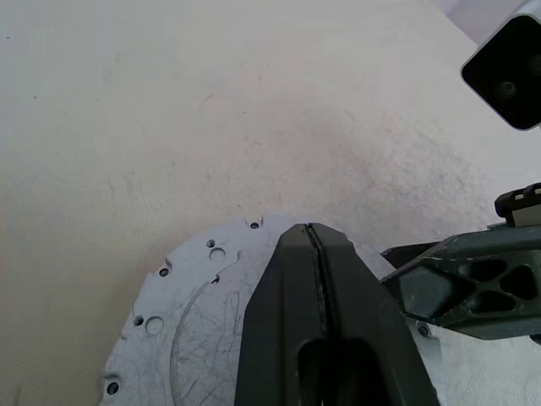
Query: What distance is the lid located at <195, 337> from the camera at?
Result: 8.9 cm
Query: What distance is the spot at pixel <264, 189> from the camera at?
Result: 17.2 cm
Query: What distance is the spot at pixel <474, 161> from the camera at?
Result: 27.9 cm
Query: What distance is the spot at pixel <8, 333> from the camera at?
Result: 10.0 cm
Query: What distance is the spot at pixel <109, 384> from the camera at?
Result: 8.3 cm
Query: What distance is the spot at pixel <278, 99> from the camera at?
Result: 21.5 cm
